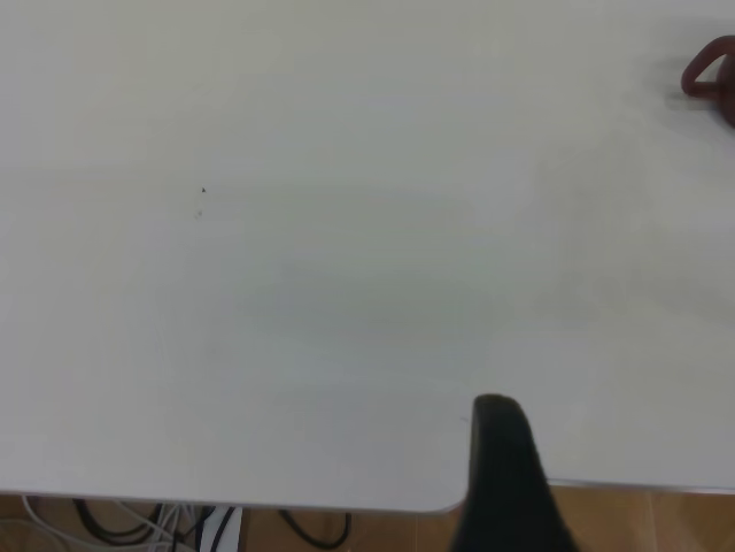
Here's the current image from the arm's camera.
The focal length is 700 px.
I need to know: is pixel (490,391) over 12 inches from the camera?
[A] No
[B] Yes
B
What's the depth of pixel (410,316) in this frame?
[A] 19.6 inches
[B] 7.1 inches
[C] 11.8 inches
A
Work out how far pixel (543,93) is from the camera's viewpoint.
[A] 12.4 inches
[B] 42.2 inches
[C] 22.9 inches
C
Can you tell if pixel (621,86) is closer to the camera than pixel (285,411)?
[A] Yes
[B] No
B
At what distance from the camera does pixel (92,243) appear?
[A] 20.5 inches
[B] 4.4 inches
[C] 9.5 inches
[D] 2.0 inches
A
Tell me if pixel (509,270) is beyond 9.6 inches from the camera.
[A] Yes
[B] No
A
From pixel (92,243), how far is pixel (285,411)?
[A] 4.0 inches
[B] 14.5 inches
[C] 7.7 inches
C
